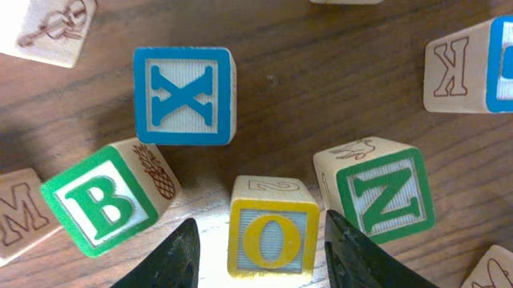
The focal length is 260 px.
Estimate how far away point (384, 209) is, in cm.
8.6
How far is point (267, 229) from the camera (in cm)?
8.7
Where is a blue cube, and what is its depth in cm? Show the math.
Location: (184, 75)
Edges: (185, 47), (185, 145)
Apparent size = 145 - 47 = 98 px
True size ≈ 3.0 cm
Depth = focal length · true size / apparent size = 260 · 3.0 / 98 = 8.0 cm
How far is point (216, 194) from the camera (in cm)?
11.6
